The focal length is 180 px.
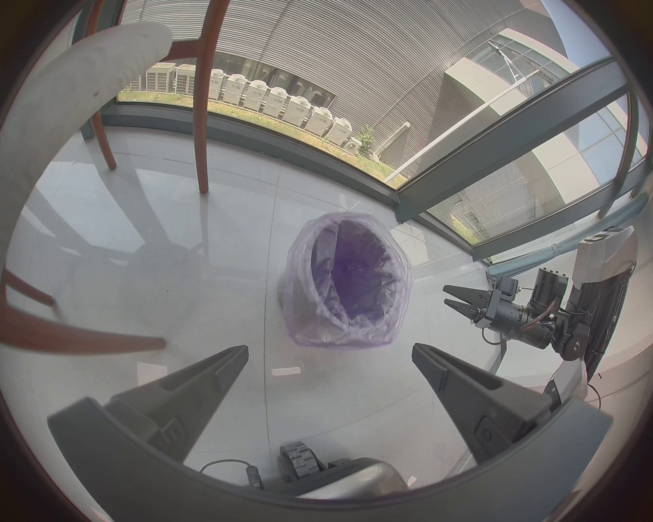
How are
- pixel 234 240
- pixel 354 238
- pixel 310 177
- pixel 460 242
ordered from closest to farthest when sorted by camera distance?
pixel 354 238, pixel 234 240, pixel 310 177, pixel 460 242

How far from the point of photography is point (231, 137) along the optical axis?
491 mm

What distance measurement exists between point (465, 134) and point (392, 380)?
1.047 meters

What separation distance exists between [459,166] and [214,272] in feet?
3.215

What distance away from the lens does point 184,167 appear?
1.334 feet

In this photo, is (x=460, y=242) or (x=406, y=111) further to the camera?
(x=460, y=242)

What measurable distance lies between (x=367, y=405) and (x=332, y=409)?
0.145 metres

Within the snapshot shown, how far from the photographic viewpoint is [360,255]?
40.2 cm

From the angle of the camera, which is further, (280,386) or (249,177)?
(249,177)

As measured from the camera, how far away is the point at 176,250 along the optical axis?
0.351m

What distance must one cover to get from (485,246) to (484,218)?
0.607m

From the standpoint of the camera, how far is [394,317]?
1.066 ft

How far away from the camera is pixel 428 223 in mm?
1056

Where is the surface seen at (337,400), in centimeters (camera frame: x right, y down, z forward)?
(3.3, 42.0, 44.7)

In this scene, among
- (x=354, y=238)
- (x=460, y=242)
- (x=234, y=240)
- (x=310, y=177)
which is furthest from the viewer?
(x=460, y=242)

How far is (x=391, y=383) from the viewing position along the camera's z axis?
56.9 centimetres

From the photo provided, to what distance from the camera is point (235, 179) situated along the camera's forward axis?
490mm

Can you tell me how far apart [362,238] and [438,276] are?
0.891 meters

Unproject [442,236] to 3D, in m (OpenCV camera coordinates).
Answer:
(0.904, -0.195, 1.216)

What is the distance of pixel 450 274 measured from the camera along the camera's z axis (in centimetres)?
111.2

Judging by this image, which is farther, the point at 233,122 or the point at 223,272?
the point at 233,122

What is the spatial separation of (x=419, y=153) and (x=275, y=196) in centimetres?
65.0

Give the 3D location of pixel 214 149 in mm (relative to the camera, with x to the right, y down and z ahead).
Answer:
(-380, -382, 475)
